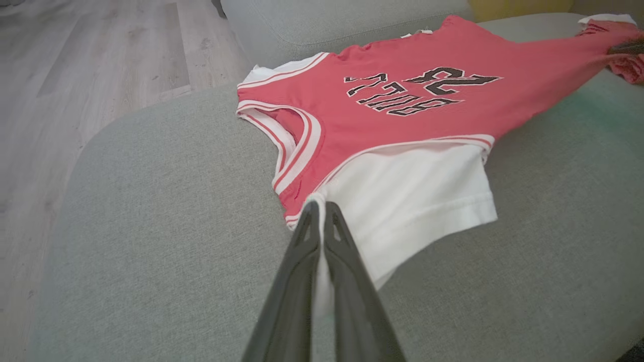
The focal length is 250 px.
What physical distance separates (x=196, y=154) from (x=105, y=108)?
3.512ft

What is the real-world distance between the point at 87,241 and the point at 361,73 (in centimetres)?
38.3

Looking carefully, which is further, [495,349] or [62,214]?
[62,214]

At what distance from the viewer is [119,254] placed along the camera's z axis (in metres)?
0.225

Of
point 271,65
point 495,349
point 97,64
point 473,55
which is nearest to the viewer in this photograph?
point 495,349

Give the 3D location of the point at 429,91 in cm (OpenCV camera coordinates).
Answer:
(12.8, -11.9, 29.0)

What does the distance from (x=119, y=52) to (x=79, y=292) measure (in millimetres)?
1623

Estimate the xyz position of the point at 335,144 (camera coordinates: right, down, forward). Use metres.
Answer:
(0.013, -0.047, 0.242)

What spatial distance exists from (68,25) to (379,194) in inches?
101.94

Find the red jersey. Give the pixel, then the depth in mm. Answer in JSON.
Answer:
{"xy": [403, 121], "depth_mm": 248}

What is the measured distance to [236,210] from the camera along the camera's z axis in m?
0.237

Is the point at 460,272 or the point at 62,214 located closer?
the point at 460,272

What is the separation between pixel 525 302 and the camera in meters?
0.191

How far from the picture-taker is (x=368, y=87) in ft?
1.040

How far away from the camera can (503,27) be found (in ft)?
1.432

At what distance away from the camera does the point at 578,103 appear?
0.967 ft

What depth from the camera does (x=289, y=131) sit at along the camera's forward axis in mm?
285

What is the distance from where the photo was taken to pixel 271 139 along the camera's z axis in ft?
0.943
